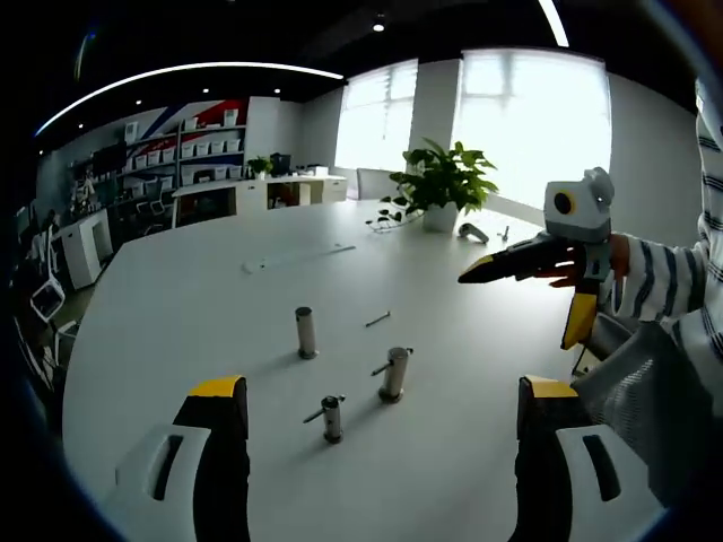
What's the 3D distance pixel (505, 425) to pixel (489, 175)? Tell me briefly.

99.8 inches or so.

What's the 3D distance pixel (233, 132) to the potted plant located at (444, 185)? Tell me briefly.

196.9 inches or so.

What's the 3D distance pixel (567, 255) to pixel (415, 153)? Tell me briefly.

29.3 inches or so.

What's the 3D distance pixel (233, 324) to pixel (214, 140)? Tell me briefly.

204.7 inches or so.

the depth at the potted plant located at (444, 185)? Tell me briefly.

Maybe 31.3 inches.

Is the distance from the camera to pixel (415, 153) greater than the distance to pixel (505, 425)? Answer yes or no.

yes

